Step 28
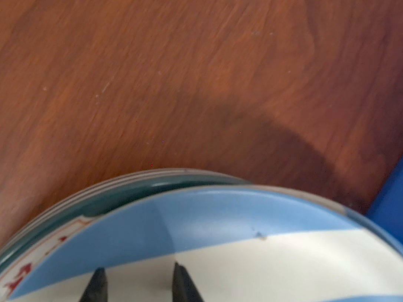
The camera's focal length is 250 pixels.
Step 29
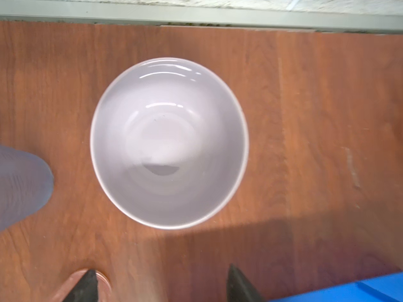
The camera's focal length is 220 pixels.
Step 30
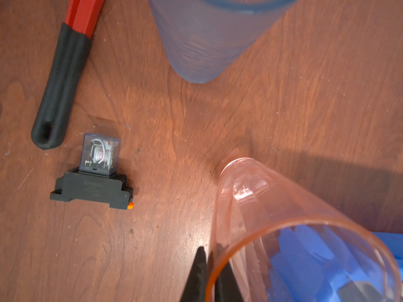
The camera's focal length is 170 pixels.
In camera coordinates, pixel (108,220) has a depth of twenty centimetres.
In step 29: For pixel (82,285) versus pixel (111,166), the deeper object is pixel (111,166).
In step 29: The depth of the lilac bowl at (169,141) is twenty-seven centimetres.
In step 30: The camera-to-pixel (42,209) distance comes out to nineteen centimetres.
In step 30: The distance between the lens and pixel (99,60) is eighteen centimetres.
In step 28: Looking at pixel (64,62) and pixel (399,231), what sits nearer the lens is pixel (64,62).
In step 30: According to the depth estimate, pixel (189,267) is twenty-two centimetres from the camera.
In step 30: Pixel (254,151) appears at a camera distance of twenty-one centimetres.
